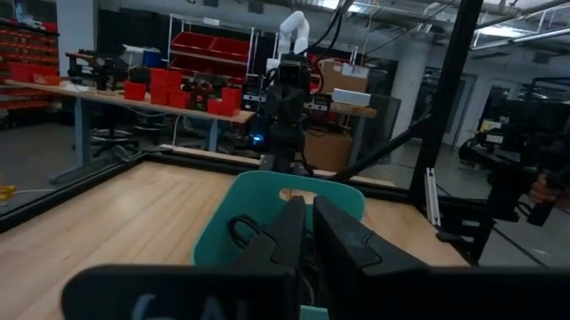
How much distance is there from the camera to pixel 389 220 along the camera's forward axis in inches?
26.11

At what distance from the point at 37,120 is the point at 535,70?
729.8cm

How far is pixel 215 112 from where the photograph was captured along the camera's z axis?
2327 millimetres

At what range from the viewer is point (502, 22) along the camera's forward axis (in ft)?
13.279

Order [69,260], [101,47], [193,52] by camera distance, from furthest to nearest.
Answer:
1. [101,47]
2. [193,52]
3. [69,260]

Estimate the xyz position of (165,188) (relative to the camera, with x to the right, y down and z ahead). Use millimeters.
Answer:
(-261, 55, 616)

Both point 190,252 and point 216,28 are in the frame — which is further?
point 216,28

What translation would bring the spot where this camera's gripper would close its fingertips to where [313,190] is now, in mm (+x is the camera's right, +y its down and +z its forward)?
(32, 26, 356)

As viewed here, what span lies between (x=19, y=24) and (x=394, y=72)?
16.925 ft

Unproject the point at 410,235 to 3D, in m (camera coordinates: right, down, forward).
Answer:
(0.258, 0.153, 0.602)

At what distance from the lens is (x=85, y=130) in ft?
8.568

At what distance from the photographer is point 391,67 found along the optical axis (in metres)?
4.694

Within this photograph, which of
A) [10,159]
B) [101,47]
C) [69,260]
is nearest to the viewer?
[69,260]

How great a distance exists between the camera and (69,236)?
15.56 inches

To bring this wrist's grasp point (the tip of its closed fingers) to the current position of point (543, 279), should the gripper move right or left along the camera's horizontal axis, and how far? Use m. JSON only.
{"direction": "right", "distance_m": 0.022}

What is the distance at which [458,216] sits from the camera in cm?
78.3

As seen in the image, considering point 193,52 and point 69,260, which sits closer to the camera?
point 69,260

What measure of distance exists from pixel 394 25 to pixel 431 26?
563 millimetres

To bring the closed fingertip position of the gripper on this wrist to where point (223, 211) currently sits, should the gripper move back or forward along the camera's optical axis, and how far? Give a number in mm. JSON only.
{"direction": "forward", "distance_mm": 224}

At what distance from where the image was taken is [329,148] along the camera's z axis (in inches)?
105.54

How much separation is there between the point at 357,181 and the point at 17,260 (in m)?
0.728

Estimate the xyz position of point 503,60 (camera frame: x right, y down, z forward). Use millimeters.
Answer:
(3409, -1617, 4486)

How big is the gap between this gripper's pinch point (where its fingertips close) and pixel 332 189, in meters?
0.356

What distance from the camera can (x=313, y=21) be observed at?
448.1 centimetres

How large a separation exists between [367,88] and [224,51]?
70.87 inches

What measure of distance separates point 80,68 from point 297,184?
3.047 m
